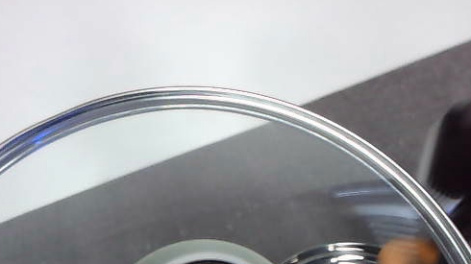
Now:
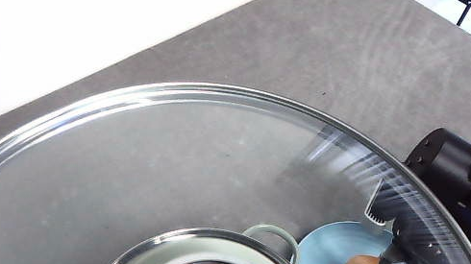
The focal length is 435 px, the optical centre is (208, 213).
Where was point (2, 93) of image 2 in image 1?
[214, 122]
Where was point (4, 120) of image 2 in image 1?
[211, 144]
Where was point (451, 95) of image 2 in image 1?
out of view
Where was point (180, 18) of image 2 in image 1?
[374, 63]
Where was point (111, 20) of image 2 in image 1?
[310, 64]
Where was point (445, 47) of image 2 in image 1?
out of view
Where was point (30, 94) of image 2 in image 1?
[234, 124]
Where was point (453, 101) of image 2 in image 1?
out of view
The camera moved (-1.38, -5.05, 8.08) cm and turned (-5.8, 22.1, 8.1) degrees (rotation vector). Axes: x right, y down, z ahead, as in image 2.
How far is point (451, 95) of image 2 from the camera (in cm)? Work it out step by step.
In image 1: out of view, so can't triangulate
Estimated depth ≈ 77.9 cm
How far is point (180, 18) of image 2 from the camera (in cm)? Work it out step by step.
In image 1: (374, 63)
Lens distortion: small
Corrected for the turn = (374, 63) rotated by (5.8, -22.1, -8.1) degrees = (177, 12)
Parallax in y = 12 - 18 = -6 px, too small to triangulate
Estimated depth ≈ 82.5 cm
